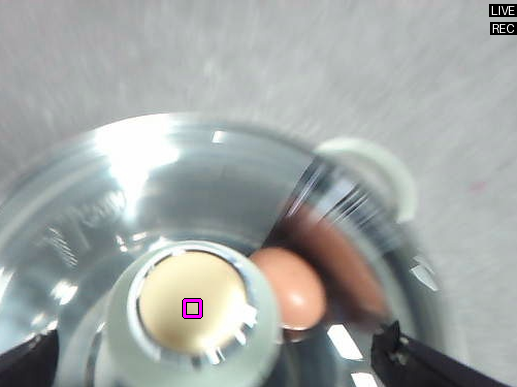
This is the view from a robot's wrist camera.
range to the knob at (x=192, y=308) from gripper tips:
4.2 cm
